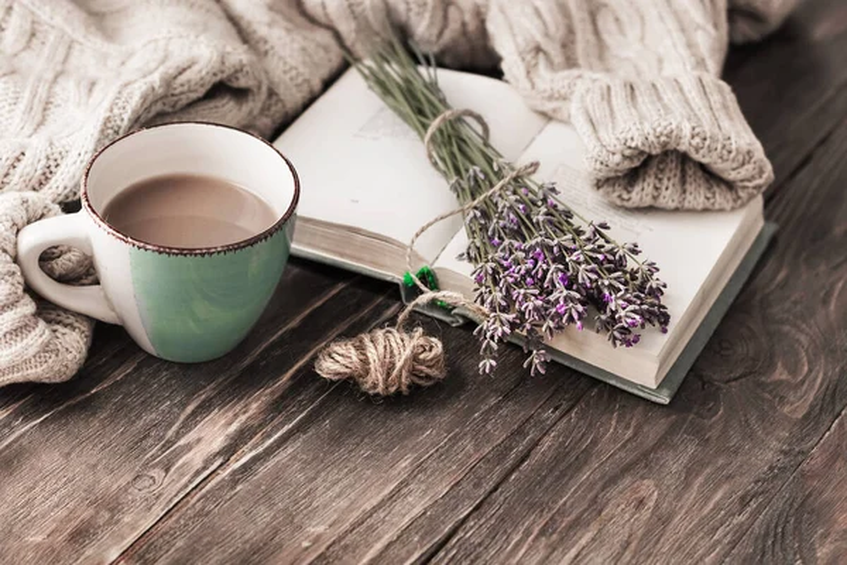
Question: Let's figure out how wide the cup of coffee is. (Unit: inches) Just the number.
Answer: 5.3

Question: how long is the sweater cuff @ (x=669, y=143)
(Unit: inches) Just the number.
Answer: 4.4

